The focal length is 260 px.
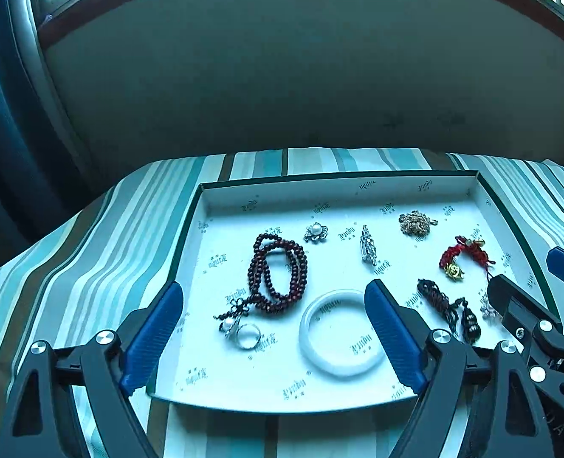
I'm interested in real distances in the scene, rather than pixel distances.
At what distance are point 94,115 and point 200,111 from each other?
31.6 cm

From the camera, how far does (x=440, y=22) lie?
0.351m

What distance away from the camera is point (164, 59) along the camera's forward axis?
1.439 ft

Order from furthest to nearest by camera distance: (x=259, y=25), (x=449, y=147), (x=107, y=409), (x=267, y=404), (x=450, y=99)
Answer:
1. (x=449, y=147)
2. (x=450, y=99)
3. (x=259, y=25)
4. (x=267, y=404)
5. (x=107, y=409)

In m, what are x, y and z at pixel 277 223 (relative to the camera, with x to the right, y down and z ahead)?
(-0.005, -0.005, 0.258)

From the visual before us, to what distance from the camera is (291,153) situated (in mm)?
370

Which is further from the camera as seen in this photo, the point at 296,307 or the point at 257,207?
the point at 257,207

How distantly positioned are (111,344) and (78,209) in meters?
0.757

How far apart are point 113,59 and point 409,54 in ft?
2.220

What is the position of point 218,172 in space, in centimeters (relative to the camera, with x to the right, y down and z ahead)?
(-9.1, -8.0, 36.0)

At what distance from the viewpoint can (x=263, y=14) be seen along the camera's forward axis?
15.00 inches

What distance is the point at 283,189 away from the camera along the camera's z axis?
0.262 m

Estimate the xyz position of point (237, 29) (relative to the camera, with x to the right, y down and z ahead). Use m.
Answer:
(-0.087, -0.398, 0.403)

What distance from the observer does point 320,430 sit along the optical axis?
0.134 m

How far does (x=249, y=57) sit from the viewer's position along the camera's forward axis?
453 millimetres

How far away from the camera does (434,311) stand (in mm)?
179

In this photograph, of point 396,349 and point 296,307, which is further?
point 296,307

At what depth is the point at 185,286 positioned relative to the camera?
20.6 centimetres

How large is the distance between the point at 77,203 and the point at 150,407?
69.0 cm

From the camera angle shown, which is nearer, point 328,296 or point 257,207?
point 328,296

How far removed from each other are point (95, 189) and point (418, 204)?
81.2 cm

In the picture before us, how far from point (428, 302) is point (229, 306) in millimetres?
164

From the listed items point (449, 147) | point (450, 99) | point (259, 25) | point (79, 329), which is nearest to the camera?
point (79, 329)
